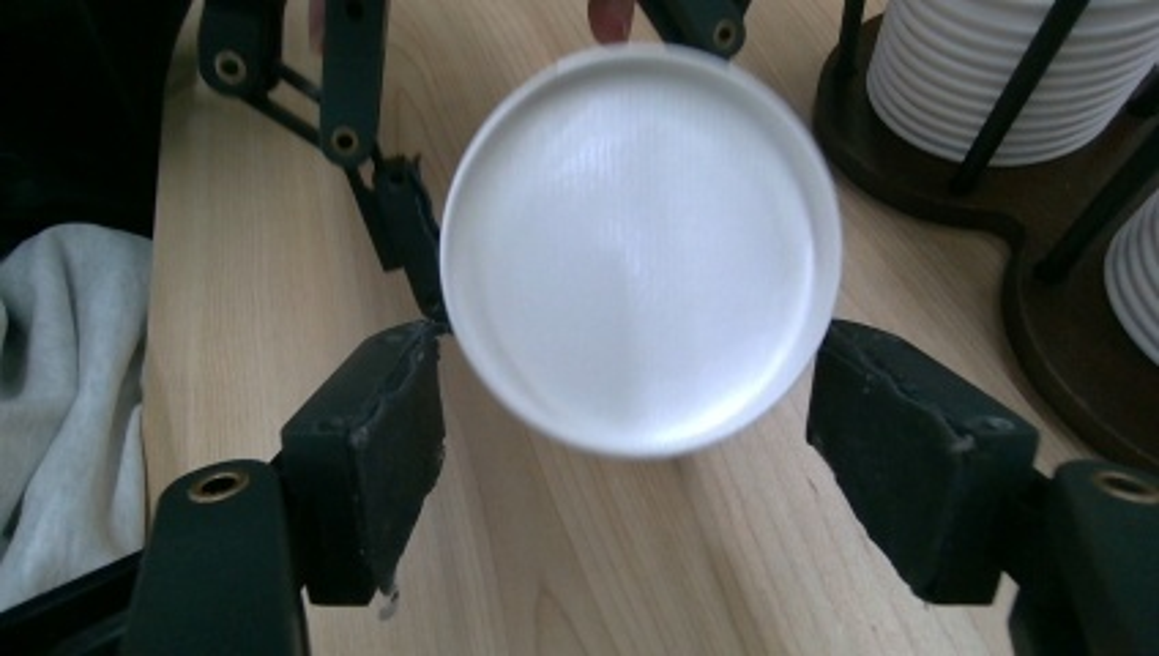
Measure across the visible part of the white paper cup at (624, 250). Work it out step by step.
Physical size ≈ 5.3 cm
Opposite edges: (441, 250), (840, 250)
Size in the image = 840 - 441 = 399 px
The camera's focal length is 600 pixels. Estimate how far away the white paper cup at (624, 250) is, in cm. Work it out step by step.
Distance = focal length · physical size / size in the image = 600 · 5.3 / 399 = 8.0 cm
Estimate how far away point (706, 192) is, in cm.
7.9
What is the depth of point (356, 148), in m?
0.119
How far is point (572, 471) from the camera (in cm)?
18.0
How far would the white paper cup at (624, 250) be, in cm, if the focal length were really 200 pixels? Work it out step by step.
Distance = focal length · physical size / size in the image = 200 · 5.3 / 399 = 2.7 cm
